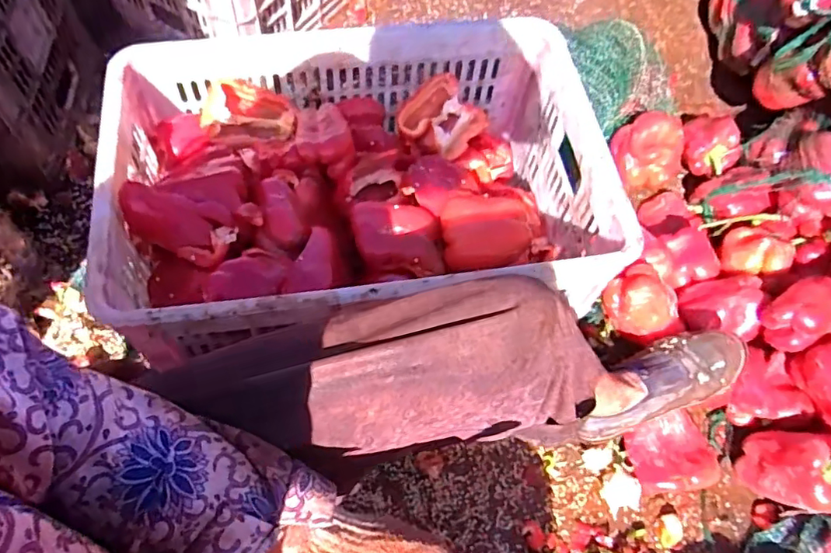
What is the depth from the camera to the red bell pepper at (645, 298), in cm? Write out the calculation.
Edge pixels: (614, 278), (665, 336)
Actual size across the line of sight ≈ 10.4 cm
Apparent size = √((665 − 614)² + (336 − 278)²) = 77 px
Focal length ≈ 540 px
Distance = focal length × actual size ÷ apparent size = 540 × 10.4 ÷ 77 = 72.9 cm
